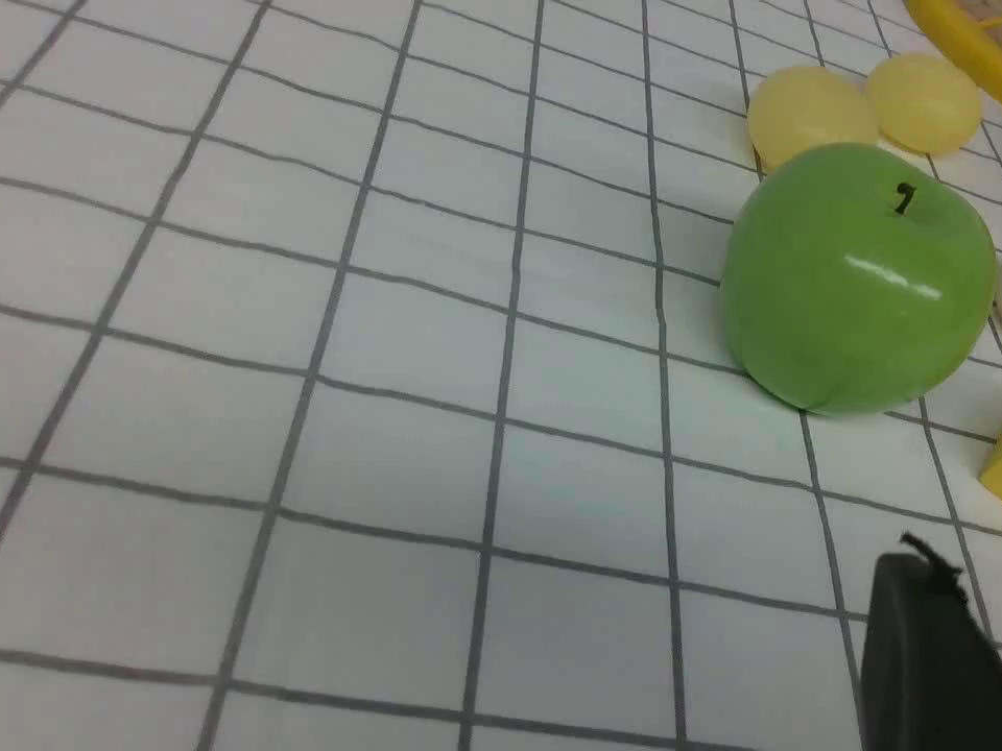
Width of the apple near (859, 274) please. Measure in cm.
7.6 centimeters
